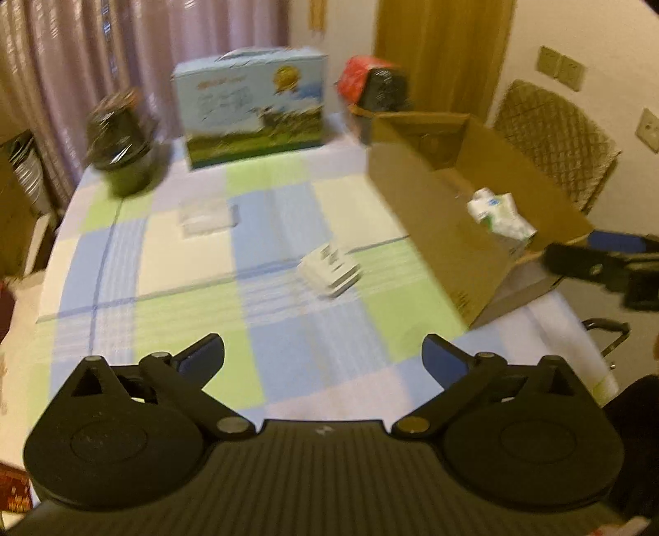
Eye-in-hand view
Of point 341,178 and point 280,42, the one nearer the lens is point 341,178.
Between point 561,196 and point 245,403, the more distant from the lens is point 561,196.
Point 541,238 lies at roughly 40.8 centimetres from the camera.
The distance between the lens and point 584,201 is 58.1 centimetres.
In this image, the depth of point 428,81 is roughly 73.6 centimetres.
